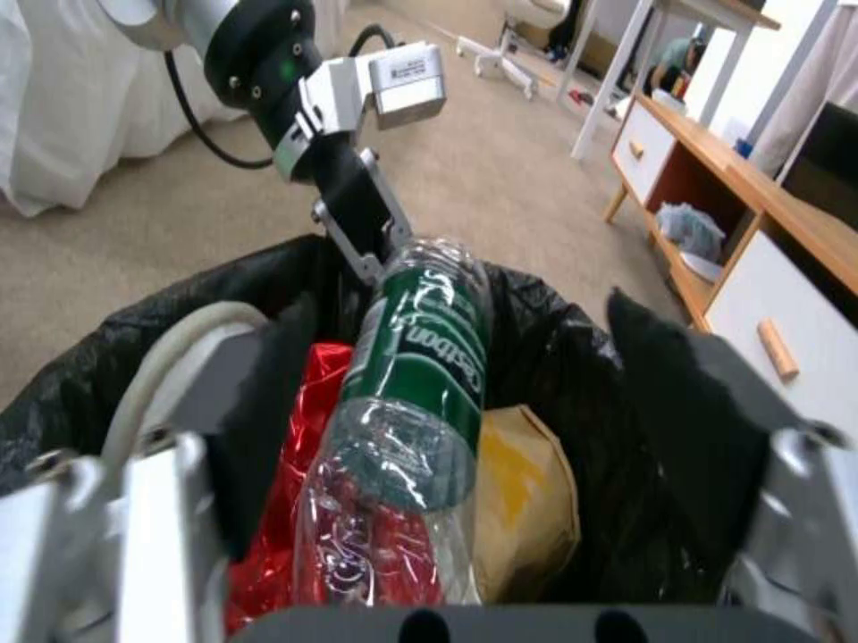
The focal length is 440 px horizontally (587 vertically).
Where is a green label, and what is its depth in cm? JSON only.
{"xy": [418, 355], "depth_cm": 15.9}
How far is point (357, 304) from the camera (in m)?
0.262
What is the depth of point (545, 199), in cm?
171.0
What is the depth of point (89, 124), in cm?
75.6
